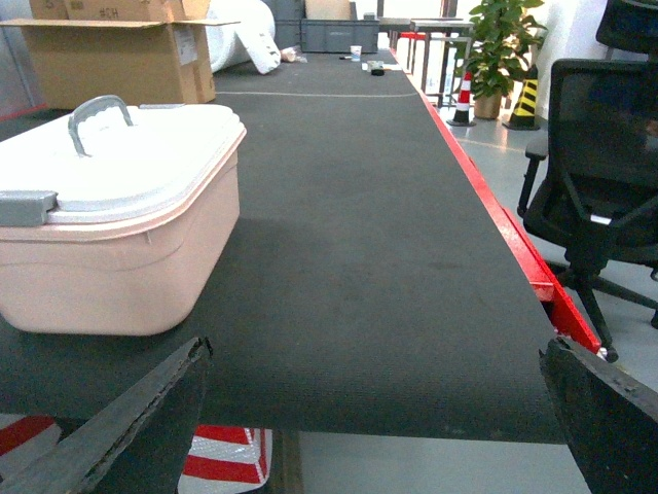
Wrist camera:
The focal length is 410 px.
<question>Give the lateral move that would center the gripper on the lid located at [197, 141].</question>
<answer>162 mm to the left, roughly.</answer>
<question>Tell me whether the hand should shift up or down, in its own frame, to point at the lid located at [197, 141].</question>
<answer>Move down.</answer>
